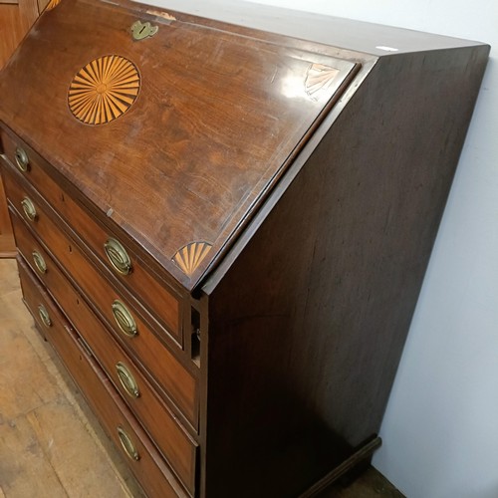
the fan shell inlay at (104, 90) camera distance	159 cm
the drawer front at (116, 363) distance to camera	169 cm
